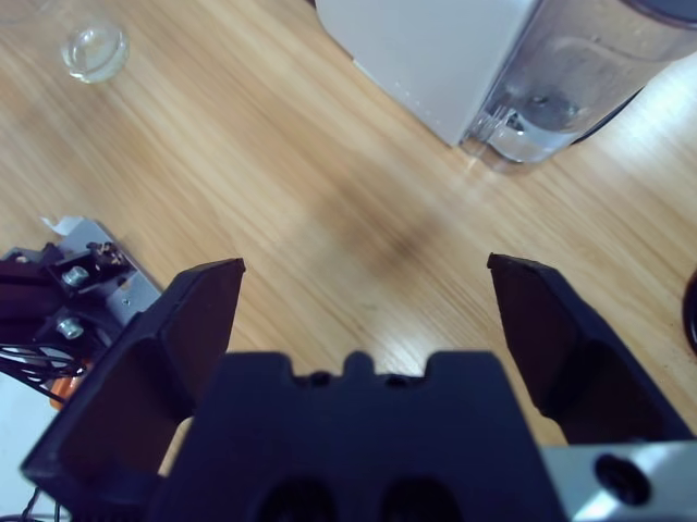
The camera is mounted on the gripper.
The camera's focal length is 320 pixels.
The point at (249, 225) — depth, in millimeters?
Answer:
286 millimeters.
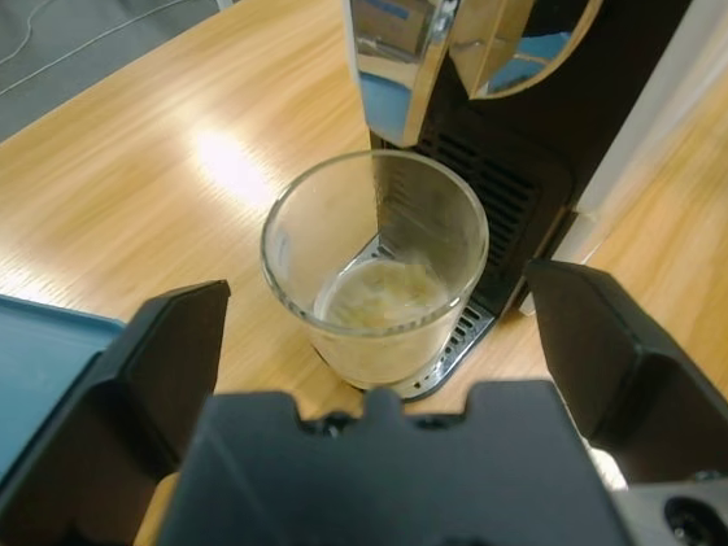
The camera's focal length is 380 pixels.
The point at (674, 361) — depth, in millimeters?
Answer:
67 millimeters.
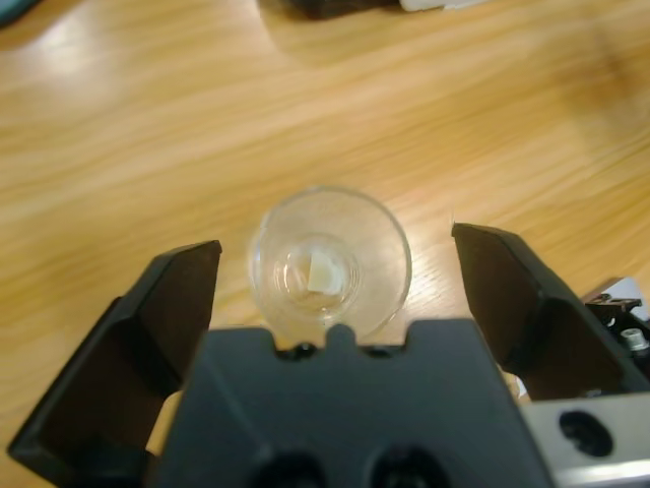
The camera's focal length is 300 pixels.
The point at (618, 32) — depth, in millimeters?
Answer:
286 millimeters.
